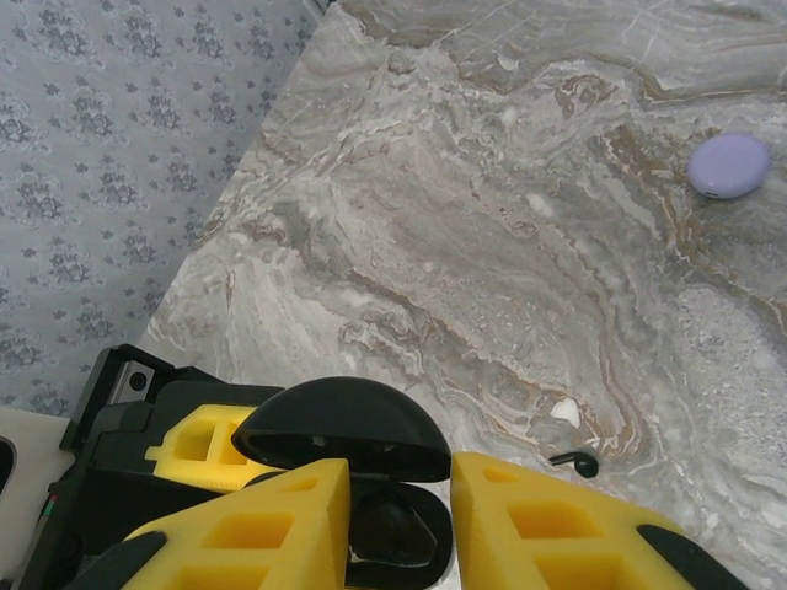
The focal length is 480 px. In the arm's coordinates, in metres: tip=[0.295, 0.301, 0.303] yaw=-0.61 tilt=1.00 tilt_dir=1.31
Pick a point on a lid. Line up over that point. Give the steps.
Lid: pixel (362, 420)
Spot straight below the gripper: (409, 479)
Error right in the picture ≈ -0.005 m
Error up in the picture ≈ 0.010 m
Picture right, in the arm's axes = (cos(yaw), sin(yaw)) = (cos(-0.61), sin(-0.61)) = (0.820, -0.573)
Picture up, in the arm's axes = (-sin(yaw), cos(yaw)) = (0.573, 0.820)
Move = error right * picture right + error up * picture up = -0.005 * (0.820, -0.573) + 0.010 * (0.573, 0.820) = (0.002, 0.011) m
New position = tip + move = (0.295, 0.301) + (0.002, 0.011) = (0.297, 0.312) m
Distance to move = sqrt(0.002^2 + 0.011^2) = 0.011 m
Already lined up (within 0.02 m)? 0.011 < 0.02, so yes
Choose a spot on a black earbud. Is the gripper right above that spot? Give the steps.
Black earbud: pixel (585, 464)
Spot straight below the gripper: (409, 479)
Error right in the picture ≈ -0.003 m
Error up in the picture ≈ 0.034 m
Picture right, in the arm's axes = (cos(yaw), sin(yaw)) = (cos(-0.61), sin(-0.61)) = (0.820, -0.573)
Picture up, in the arm's axes = (-sin(yaw), cos(yaw)) = (0.573, 0.820)
Move = error right * picture right + error up * picture up = -0.003 * (0.820, -0.573) + 0.034 * (0.573, 0.820) = (0.017, 0.030) m
New position = tip + move = (0.295, 0.301) + (0.017, 0.030) = (0.312, 0.331) m
Distance to move = sqrt(0.017^2 + 0.030^2) = 0.034 m
Lined up (within 0.02 m)? 0.034 >= 0.02, so no
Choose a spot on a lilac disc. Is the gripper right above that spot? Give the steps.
Lilac disc: pixel (728, 166)
Spot straight below the gripper: (409, 479)
Error right in the picture ≈ 0.133 m
Error up in the picture ≈ 0.223 m
Picture right, in the arm's axes = (cos(yaw), sin(yaw)) = (cos(-0.61), sin(-0.61)) = (0.820, -0.573)
Picture up, in the arm's axes = (-sin(yaw), cos(yaw)) = (0.573, 0.820)
Move = error right * picture right + error up * picture up = 0.133 * (0.820, -0.573) + 0.223 * (0.573, 0.820) = (0.237, 0.107) m
New position = tip + move = (0.295, 0.301) + (0.237, 0.107) = (0.532, 0.408) m
Distance to move = sqrt(0.237^2 + 0.107^2) = 0.260 m
Lined up (within 0.02 m)? 0.260 >= 0.02, so no
